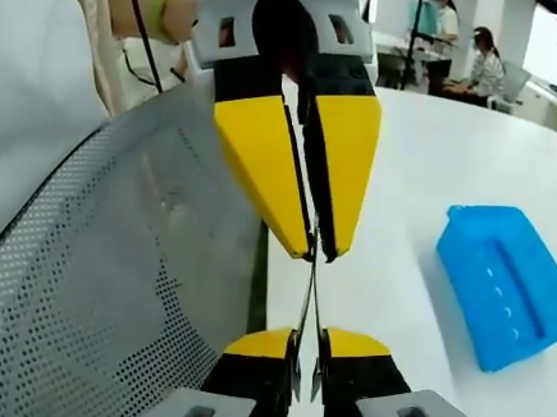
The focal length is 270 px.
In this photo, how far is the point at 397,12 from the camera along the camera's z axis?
318.6 centimetres

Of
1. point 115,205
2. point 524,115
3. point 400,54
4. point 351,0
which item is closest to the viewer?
point 351,0

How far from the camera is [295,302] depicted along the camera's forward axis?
222 mm

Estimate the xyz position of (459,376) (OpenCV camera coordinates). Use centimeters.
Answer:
(14.5, 14.5, 15.5)

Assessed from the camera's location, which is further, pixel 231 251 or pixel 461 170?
pixel 461 170

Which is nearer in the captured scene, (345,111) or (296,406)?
(345,111)

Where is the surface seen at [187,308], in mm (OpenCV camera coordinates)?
(-76, 83, 204)

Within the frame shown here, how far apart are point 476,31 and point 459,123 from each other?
161.8cm

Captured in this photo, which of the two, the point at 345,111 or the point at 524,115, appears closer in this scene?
the point at 345,111

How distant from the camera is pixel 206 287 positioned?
0.228m

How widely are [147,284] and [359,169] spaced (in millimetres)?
177

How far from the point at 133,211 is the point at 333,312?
0.587 feet

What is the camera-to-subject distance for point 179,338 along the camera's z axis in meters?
0.183

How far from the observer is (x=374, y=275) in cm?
24.0

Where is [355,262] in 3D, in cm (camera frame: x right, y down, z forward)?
(7.4, 5.4, 25.3)

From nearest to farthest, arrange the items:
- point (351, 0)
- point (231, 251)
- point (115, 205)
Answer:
point (351, 0), point (115, 205), point (231, 251)

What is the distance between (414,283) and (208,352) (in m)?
0.198

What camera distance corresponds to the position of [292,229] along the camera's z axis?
0.236ft

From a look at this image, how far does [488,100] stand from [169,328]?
7.527ft

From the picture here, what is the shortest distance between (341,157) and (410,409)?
71 mm

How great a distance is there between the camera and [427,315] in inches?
8.02

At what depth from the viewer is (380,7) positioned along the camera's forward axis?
125.07 inches

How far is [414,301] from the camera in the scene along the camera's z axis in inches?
8.51
